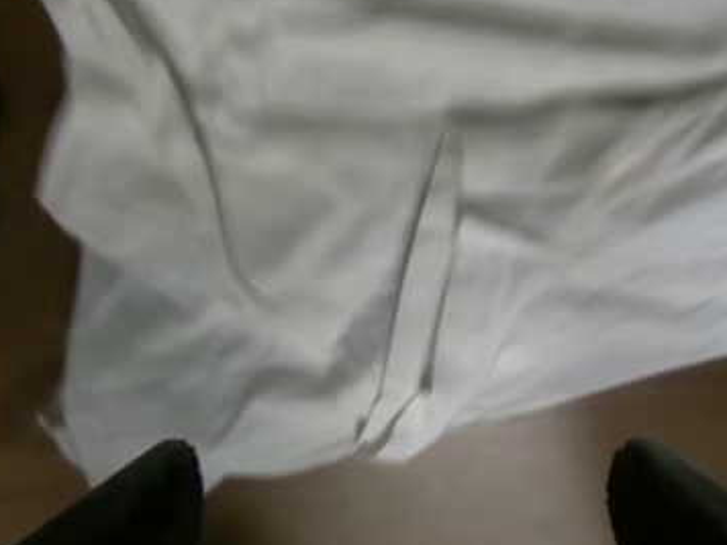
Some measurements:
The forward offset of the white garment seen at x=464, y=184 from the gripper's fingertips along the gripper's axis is 19.8 cm.
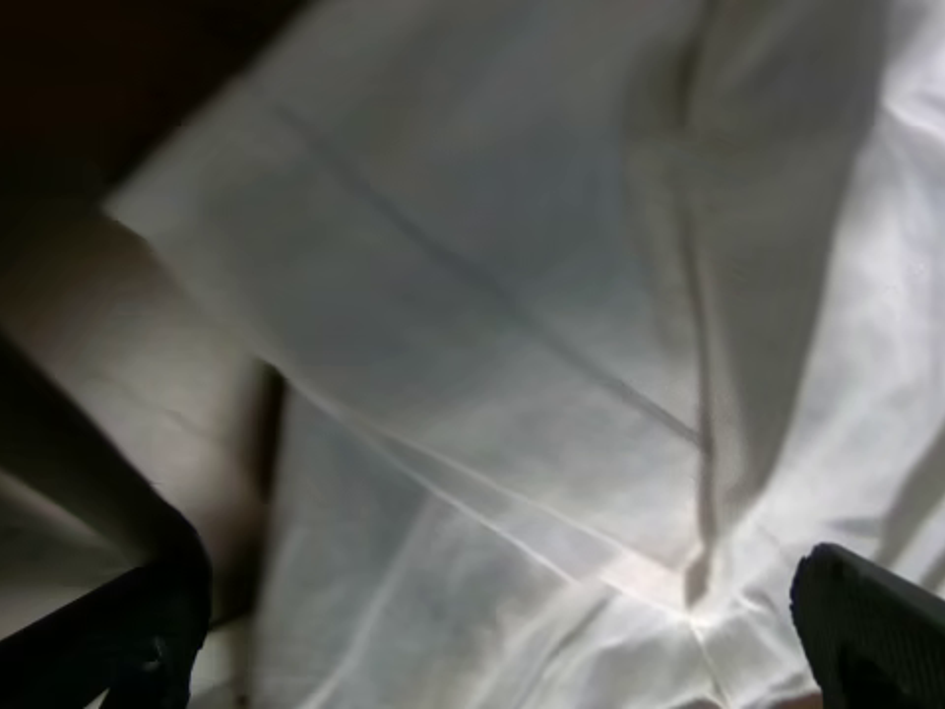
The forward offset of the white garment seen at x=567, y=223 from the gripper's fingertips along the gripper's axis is 2.0 cm.
